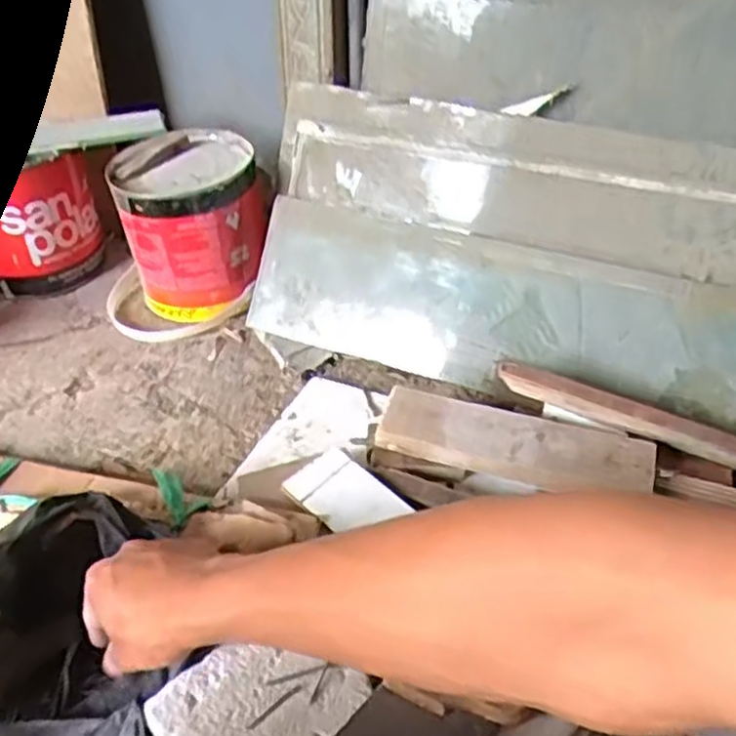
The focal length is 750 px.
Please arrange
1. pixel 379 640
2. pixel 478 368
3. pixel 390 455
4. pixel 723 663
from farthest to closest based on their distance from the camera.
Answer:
pixel 478 368, pixel 390 455, pixel 379 640, pixel 723 663

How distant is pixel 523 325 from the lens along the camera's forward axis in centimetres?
68.2

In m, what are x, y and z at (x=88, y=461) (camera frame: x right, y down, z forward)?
(-0.247, 0.082, 0.666)

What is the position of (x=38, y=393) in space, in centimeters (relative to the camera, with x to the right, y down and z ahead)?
(-32.4, 2.5, 74.1)

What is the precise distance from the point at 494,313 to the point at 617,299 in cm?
10.8

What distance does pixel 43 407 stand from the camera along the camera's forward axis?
0.72m

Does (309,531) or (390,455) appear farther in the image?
(390,455)

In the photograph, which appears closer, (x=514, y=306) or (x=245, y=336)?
(x=514, y=306)

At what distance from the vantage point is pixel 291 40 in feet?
2.56

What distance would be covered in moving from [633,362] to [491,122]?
252mm

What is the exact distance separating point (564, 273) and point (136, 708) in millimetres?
476

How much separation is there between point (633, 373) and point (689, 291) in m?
0.08

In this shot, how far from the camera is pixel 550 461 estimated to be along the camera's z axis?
573 mm

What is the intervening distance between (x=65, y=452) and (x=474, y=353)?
0.38 meters

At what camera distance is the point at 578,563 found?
24.9cm

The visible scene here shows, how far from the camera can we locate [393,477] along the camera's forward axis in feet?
2.00

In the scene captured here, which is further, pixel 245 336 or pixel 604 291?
pixel 245 336

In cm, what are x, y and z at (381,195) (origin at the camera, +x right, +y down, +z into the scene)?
(1.3, -17.0, 74.3)

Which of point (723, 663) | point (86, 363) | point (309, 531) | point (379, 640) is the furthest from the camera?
point (86, 363)

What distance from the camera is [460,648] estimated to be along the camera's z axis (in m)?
0.28

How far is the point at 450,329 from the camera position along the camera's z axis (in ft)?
2.32

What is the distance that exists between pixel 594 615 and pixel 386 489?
348mm

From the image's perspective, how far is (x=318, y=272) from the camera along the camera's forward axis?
763 mm
